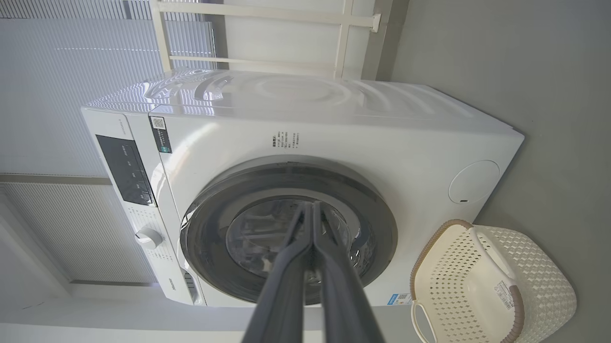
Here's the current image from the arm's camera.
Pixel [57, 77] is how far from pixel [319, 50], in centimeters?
About 117.8 cm.
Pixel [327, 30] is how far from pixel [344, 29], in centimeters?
About 6.9 cm.
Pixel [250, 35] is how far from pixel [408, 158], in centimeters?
About 87.3 cm.
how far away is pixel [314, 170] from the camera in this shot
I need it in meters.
0.357 m or so.
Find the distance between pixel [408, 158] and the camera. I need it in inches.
15.2 in, roughly.
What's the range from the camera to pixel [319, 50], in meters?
It's roughly 0.998 m from the lens.
